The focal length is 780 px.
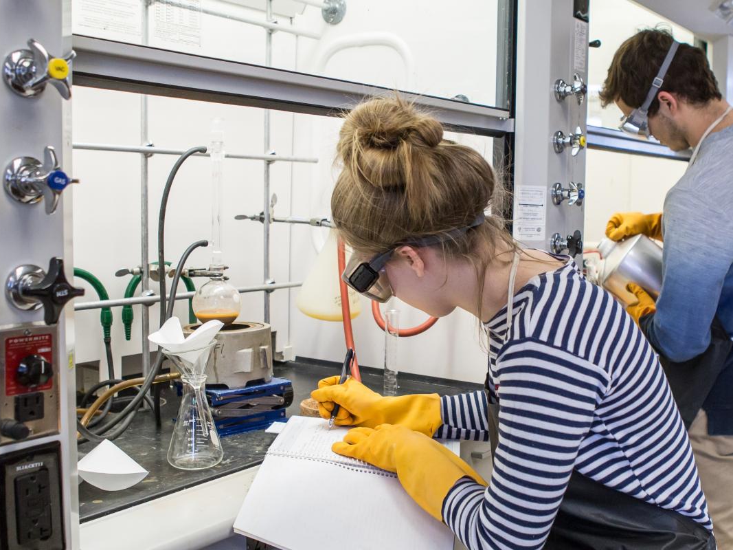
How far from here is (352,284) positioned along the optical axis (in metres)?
1.03

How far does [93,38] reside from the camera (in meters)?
1.02

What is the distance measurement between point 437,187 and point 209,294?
74cm

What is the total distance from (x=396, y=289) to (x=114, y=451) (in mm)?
537

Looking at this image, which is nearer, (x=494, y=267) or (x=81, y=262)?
(x=494, y=267)

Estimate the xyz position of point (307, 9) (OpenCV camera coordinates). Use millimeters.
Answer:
(-127, -588, 1761)

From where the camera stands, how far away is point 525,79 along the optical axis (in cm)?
171

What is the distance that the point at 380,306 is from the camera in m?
2.03

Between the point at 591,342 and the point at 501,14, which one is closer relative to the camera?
the point at 591,342

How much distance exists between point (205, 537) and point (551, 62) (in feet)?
3.87

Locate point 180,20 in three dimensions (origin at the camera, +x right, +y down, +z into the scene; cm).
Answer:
(-28, -39, 126)

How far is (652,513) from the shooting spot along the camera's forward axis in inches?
38.6

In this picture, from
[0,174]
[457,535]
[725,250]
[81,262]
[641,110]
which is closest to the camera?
[0,174]

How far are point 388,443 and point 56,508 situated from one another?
1.37ft

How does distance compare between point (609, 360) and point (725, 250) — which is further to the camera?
point (725, 250)

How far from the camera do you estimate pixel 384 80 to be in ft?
5.94

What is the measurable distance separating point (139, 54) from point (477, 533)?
756 millimetres

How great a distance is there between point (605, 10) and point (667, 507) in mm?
1792

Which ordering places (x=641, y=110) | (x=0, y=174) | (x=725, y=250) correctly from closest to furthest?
(x=0, y=174), (x=725, y=250), (x=641, y=110)

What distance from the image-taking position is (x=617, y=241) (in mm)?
1883

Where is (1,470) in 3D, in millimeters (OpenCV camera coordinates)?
(-392, 212, 911)

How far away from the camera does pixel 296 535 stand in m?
1.05

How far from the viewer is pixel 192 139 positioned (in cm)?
197
